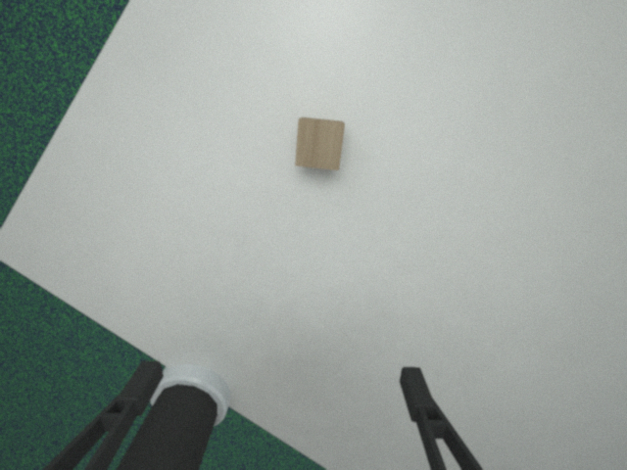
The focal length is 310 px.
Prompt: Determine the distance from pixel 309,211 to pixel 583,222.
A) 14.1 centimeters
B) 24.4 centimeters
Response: B

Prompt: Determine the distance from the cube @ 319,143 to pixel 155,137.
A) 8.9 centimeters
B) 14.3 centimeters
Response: B

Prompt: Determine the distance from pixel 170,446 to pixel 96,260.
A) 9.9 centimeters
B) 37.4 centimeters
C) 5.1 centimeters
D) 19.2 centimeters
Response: D

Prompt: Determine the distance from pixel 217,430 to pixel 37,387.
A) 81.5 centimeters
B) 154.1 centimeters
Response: A

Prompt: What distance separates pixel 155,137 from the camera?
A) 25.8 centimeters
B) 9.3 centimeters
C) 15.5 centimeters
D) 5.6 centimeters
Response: A

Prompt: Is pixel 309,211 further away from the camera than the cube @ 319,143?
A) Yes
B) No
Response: A

